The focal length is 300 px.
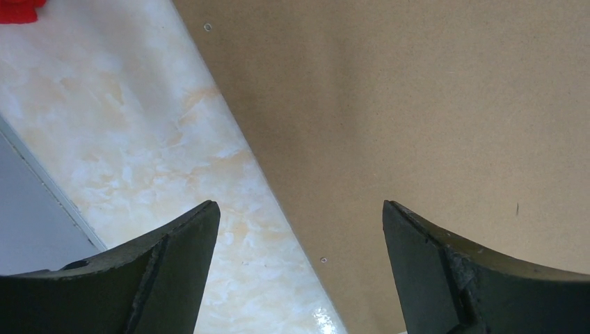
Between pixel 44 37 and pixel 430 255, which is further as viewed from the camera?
pixel 44 37

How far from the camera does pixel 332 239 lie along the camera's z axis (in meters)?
0.250

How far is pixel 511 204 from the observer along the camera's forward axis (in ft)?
0.773

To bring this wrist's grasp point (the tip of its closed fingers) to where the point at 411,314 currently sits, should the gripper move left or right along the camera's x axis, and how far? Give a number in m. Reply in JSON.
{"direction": "right", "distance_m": 0.042}

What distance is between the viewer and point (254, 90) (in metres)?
0.198

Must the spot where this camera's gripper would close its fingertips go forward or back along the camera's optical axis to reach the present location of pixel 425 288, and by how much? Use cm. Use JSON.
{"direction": "back", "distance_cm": 5.1}

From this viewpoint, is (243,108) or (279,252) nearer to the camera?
(243,108)

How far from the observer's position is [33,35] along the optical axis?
0.602 ft

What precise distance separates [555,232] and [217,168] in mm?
280

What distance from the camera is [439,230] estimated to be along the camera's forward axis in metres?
0.103

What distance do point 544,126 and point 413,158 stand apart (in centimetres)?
9.2

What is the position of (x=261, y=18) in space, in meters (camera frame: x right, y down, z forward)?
(-0.023, -0.089, 0.180)

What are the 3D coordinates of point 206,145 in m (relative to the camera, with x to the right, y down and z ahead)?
(-0.066, -0.016, 0.214)

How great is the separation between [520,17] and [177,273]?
23.0 cm

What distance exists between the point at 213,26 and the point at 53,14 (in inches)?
3.75

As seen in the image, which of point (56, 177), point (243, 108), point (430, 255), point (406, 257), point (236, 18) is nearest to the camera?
point (430, 255)

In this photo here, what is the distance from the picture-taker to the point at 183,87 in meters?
0.197

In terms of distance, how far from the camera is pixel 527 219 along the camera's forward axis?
0.242 metres

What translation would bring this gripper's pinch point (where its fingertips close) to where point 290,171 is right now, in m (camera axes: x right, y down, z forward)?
(-0.007, -0.016, 0.074)

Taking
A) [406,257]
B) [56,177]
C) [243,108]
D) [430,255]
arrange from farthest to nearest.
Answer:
[56,177]
[243,108]
[406,257]
[430,255]

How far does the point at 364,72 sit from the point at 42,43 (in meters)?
0.203

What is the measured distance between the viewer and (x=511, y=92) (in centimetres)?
19.9

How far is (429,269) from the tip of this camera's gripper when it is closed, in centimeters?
6.9

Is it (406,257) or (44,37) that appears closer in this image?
(406,257)

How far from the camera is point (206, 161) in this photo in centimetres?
22.0

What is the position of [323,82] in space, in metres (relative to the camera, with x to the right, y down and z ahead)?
(0.015, -0.055, 0.196)

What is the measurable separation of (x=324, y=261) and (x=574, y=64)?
225mm
